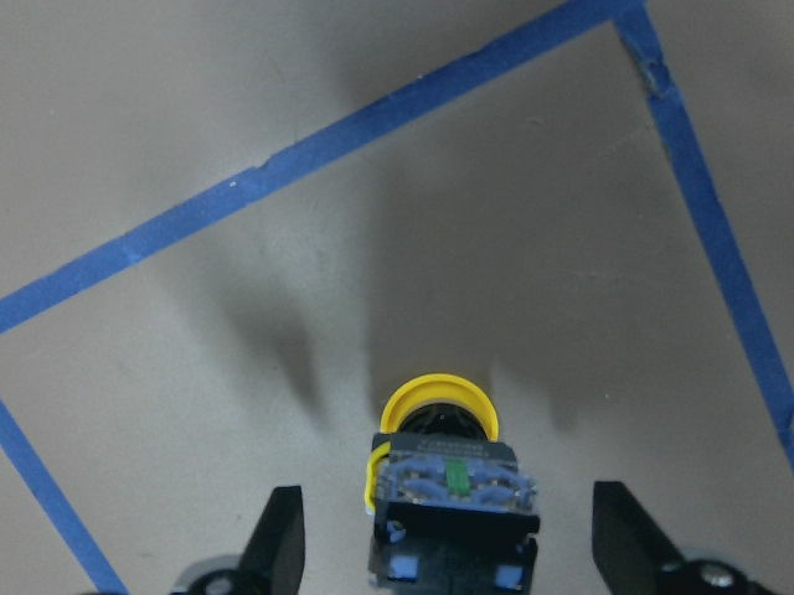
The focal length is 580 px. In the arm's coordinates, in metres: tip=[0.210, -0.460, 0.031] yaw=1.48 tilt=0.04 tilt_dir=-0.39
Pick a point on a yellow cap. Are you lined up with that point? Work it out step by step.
Yellow cap: at (428, 389)
Where the gripper would land: (445, 505)
Error right in the image: about -0.003 m
Error up in the image: about 0.024 m
Image right, in the arm's axes = (cos(yaw), sin(yaw)) = (cos(1.48), sin(1.48)) = (0.091, 0.996)
Image up, in the arm's axes = (-sin(yaw), cos(yaw)) = (-0.996, 0.091)
Move = error right * image right + error up * image up = -0.003 * (0.091, 0.996) + 0.024 * (-0.996, 0.091) = (-0.024, -0.001) m
New position = tip + move = (0.210, -0.460) + (-0.024, -0.001) = (0.186, -0.461) m
Distance to move = sqrt((-0.024)^2 + (-0.001)^2) = 0.024 m
Lined up (within 0.02 m)? 0.024 >= 0.02, so no
